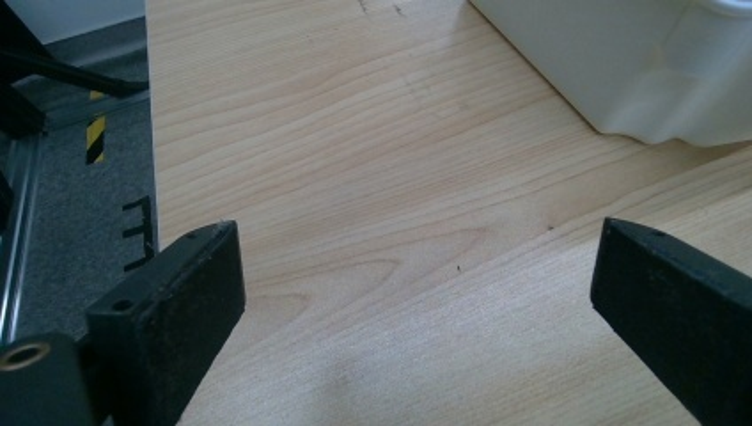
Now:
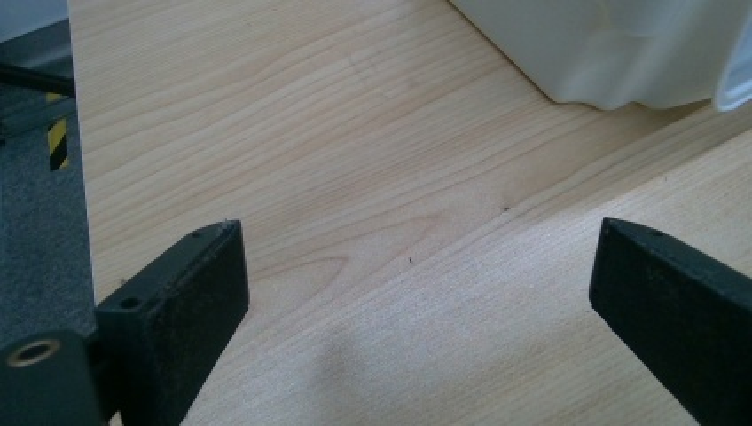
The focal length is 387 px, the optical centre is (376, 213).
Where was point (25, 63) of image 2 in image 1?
[74, 61]
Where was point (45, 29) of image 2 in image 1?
[95, 32]
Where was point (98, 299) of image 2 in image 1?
hidden
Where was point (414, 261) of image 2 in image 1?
[461, 269]
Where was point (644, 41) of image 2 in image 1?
[695, 82]
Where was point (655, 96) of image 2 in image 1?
[699, 134]
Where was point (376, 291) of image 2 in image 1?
[425, 294]
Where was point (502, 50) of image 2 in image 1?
[551, 81]
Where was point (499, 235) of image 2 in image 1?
[543, 251]
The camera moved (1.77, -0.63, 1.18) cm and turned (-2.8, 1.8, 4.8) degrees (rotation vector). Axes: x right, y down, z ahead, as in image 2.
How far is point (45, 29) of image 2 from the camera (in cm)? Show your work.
Same point in image 1: (95, 32)
Lens distortion: small
Corrected for the turn = (95, 32) rotated by (2.8, -1.8, -4.8) degrees = (53, 30)
Disparity in x = 53 - 45 = 8 px, too small to triangulate
Depth by eye ~ 121.3 cm
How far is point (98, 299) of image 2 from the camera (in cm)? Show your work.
Same point in image 1: hidden, so can't triangulate
Depth by eye ~ 15.9 cm
